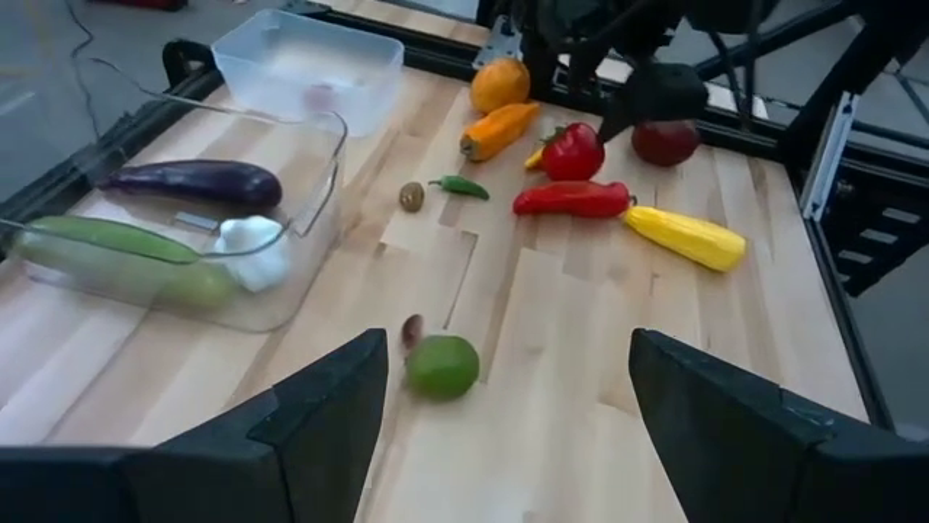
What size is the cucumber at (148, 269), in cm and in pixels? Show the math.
Actual size ~ 14.6 cm
Endpoints: (35, 231), (232, 297)
Apparent size = sqrt((232 - 35)**2 + (297 - 231)**2) = 208 px
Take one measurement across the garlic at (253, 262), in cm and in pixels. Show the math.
Actual size ~ 5.9 cm
Endpoints: (247, 218), (258, 291)
Apparent size = sqrt((258 - 247)**2 + (291 - 218)**2) = 74 px
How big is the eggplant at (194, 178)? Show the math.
Actual size ~ 14.6 cm
Endpoints: (119, 168), (281, 191)
Apparent size = sqrt((281 - 119)**2 + (191 - 168)**2) = 164 px
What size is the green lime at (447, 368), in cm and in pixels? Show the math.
Actual size ~ 5.1 cm
Endpoints: (407, 368), (478, 368)
Apparent size = 478 - 407 = 71 px
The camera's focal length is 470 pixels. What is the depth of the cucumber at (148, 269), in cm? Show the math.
Distance from the camera = focal length * actual size / apparent size = 470 * 14.6 / 208 = 33.0 cm
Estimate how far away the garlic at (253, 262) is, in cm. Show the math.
Distance from the camera = focal length * actual size / apparent size = 470 * 5.9 / 74 = 37.5 cm
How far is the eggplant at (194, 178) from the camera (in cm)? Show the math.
Distance from the camera = focal length * actual size / apparent size = 470 * 14.6 / 164 = 41.8 cm
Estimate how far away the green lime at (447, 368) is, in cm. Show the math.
Distance from the camera = focal length * actual size / apparent size = 470 * 5.1 / 71 = 33.8 cm
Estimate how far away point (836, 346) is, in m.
0.43
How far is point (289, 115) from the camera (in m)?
0.54
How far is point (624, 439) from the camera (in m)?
0.35
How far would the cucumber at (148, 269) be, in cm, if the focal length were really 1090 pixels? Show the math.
Distance from the camera = focal length * actual size / apparent size = 1090 * 14.6 / 208 = 76.5 cm
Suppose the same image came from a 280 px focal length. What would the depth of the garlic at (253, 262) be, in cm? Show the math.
Distance from the camera = focal length * actual size / apparent size = 280 * 5.9 / 74 = 22.3 cm
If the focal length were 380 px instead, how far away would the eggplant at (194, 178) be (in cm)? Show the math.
Distance from the camera = focal length * actual size / apparent size = 380 * 14.6 / 164 = 33.8 cm
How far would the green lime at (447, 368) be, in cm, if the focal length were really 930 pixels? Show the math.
Distance from the camera = focal length * actual size / apparent size = 930 * 5.1 / 71 = 66.8 cm
